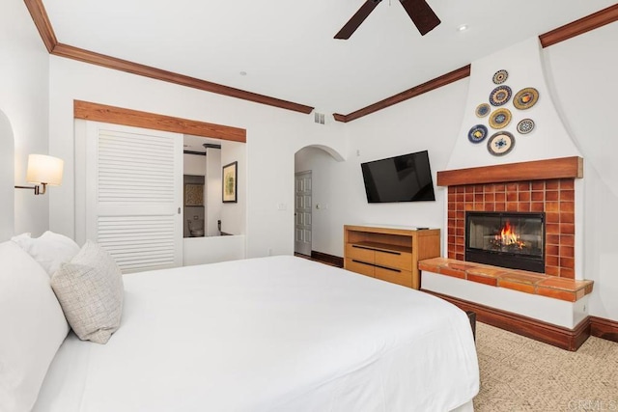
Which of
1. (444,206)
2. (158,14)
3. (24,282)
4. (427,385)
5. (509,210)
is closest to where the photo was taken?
(24,282)

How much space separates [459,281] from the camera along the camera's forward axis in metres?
3.01

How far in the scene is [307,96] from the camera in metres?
4.24

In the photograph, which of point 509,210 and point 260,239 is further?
point 260,239

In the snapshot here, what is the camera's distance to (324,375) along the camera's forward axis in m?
0.95

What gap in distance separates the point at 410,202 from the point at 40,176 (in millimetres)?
3920

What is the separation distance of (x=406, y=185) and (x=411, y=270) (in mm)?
1240

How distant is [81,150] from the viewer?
3133mm

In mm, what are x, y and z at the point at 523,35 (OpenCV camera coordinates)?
(2073, -1649, 2766)

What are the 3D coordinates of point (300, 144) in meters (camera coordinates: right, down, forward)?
(-0.13, -1.00, 4.66)

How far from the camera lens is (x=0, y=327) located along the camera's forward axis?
67 centimetres

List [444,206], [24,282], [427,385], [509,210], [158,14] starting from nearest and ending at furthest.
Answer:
[24,282] < [427,385] < [158,14] < [509,210] < [444,206]

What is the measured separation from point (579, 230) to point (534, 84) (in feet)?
4.73

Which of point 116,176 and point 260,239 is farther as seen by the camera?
point 260,239

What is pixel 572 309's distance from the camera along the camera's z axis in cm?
225

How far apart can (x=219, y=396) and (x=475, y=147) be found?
11.2ft

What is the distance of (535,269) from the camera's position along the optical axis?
2.80 m

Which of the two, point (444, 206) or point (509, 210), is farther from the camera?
point (444, 206)

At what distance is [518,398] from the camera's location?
1.68 meters

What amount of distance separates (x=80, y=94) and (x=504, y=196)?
4664 mm

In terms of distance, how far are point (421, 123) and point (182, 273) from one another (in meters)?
3.55

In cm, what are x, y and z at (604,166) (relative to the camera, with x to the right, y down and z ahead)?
(256, -34, 248)

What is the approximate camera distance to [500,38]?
2809 mm
